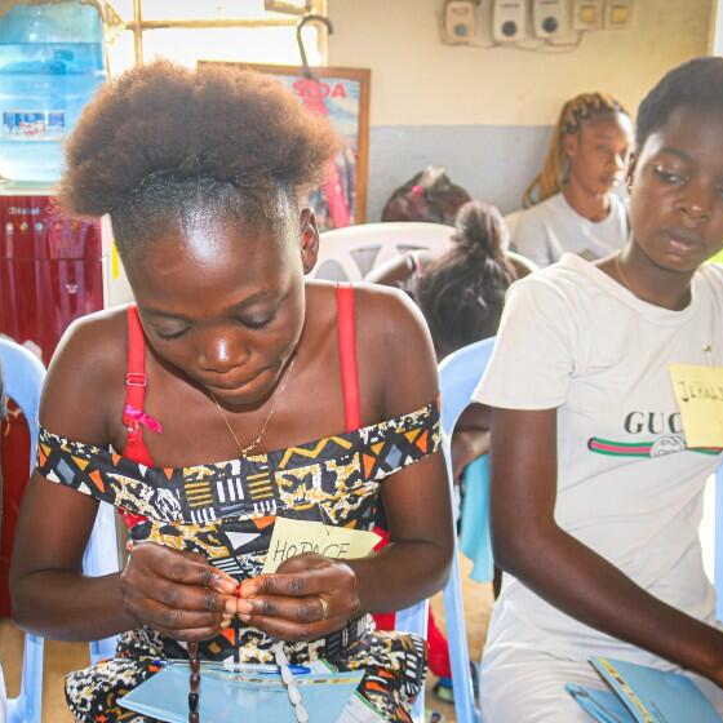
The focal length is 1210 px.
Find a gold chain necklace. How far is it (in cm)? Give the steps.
Pixel: (267, 416)
Endpoints: (234, 439), (296, 353)
Apparent size = √((296 - 234)² + (439 - 353)²) = 106 px
True size ≈ 12.4 cm
Distance = focal length · true size / apparent size = 1210 · 12.4 / 106 = 141.5 cm
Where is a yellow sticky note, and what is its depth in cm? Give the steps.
Pixel: (315, 542)
Endpoints: (271, 544), (377, 540)
Apparent size = √((377 - 271)² + (544 - 540)²) = 106 px
True size ≈ 11.5 cm
Distance = focal length · true size / apparent size = 1210 · 11.5 / 106 = 131.3 cm
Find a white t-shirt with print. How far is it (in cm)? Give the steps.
Pixel: (612, 437)
Endpoints: (600, 653), (620, 285)
Apparent size = √((620 - 600)² + (653 - 285)²) = 369 px
True size ≈ 45.6 cm
Distance = focal length · true size / apparent size = 1210 · 45.6 / 369 = 149.5 cm
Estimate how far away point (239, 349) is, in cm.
120.5
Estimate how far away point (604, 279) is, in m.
1.514
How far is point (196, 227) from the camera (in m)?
1.197
